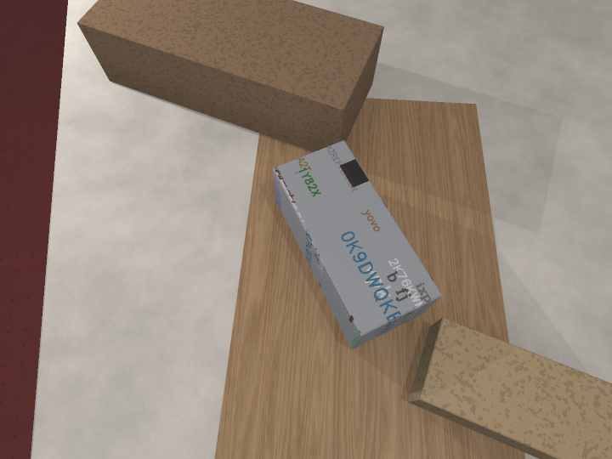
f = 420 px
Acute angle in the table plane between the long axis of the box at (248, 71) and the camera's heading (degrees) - 68°
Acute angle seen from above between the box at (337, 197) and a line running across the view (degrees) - 64°
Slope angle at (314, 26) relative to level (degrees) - 0°
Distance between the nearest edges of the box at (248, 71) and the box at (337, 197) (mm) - 17 mm
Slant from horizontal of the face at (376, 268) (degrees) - 0°
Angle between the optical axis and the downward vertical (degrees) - 25°
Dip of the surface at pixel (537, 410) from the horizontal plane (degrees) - 0°
